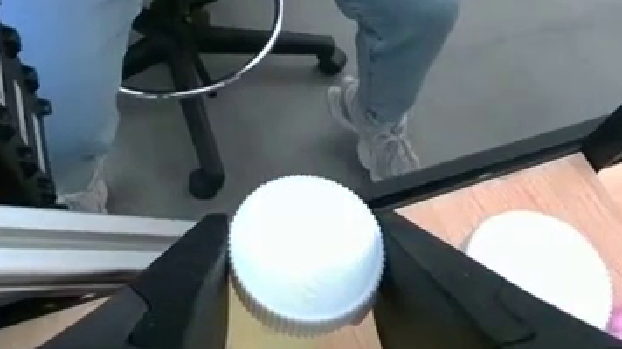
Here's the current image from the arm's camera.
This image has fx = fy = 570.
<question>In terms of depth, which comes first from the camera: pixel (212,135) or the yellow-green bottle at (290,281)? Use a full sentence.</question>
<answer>Comparing pixel (212,135) with the yellow-green bottle at (290,281), the nearer to the camera is the yellow-green bottle at (290,281).</answer>
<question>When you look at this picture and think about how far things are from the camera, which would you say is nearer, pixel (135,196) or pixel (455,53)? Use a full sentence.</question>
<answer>Of pixel (135,196) and pixel (455,53), the shallower in depth is pixel (135,196).</answer>
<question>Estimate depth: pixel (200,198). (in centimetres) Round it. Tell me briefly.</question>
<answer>The depth at pixel (200,198) is 101 cm.</answer>
